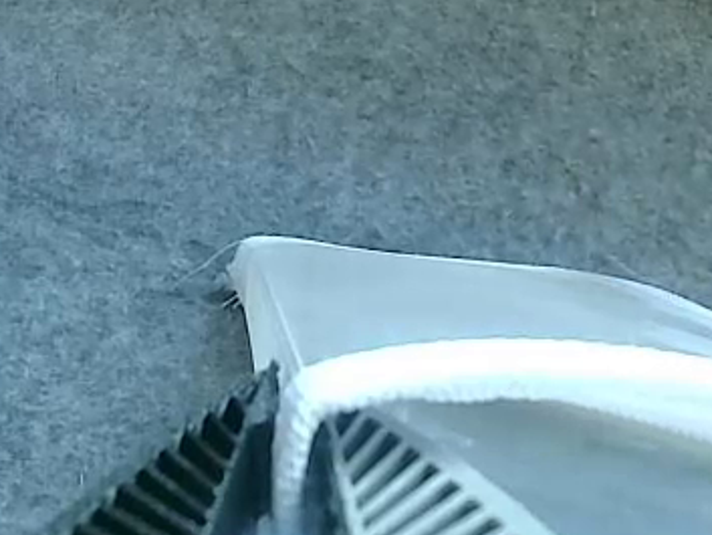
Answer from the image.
Check the photo: how much farther is the point at column 466, row 154 than the point at column 39, row 334? Use a full sentence.
Answer: Relative to the point at column 39, row 334, the point at column 466, row 154 is further back by 5.4 cm.
Tell me the distance from the camera to the point at column 491, row 43. Use a full sentence.
Answer: The distance from the camera to the point at column 491, row 43 is 35.6 cm.
At what distance from the camera does the point at column 142, row 420 appear? Use a full sentence.
Answer: In this image, the depth of the point at column 142, row 420 is roughly 27.6 cm.
depth of the point at column 561, row 71
Use a full sentence.
Answer: The image puts the point at column 561, row 71 at a depth of 35.6 cm.
What's the depth to the point at column 257, row 51? Use a full sentence.
Answer: Measured from the camera, the point at column 257, row 51 is 33.6 cm away.
Need depth of the point at column 606, row 93 from the camera. Use a full sentence.
Answer: The depth of the point at column 606, row 93 is 35.5 cm.
